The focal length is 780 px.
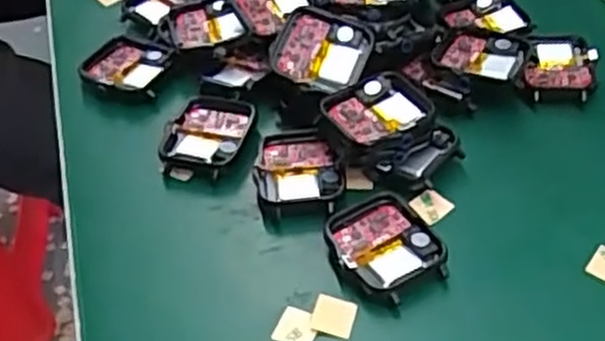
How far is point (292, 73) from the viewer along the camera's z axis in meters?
0.356

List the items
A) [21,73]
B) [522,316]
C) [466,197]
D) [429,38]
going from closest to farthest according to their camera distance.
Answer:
[522,316] → [466,197] → [429,38] → [21,73]

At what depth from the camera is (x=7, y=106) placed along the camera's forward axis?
709mm

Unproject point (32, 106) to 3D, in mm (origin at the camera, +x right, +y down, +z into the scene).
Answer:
(-242, -57, 708)

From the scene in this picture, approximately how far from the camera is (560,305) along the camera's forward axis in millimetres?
287

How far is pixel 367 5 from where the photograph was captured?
0.373 meters

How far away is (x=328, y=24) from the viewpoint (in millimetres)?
354

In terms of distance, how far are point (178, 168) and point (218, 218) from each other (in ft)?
0.103

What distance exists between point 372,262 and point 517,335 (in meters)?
0.060

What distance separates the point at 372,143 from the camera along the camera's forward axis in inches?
12.48

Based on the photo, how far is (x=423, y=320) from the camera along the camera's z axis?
289mm

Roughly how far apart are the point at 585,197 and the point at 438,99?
0.081 metres

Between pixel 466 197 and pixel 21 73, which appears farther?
pixel 21 73

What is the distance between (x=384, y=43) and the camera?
1.181 feet

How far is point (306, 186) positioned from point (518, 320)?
103 millimetres

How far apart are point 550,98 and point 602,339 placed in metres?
0.127

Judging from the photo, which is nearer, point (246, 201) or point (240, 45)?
point (246, 201)

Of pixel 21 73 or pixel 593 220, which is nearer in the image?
pixel 593 220

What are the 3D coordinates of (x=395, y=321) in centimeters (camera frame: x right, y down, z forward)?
(3.5, 5.7, 29.1)

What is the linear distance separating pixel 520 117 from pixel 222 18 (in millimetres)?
159

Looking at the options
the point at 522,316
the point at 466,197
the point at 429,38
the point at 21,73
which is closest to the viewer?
the point at 522,316

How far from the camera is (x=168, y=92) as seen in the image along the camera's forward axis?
388 mm

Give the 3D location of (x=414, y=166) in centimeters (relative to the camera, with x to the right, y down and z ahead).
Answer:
(4.8, -0.2, 33.2)
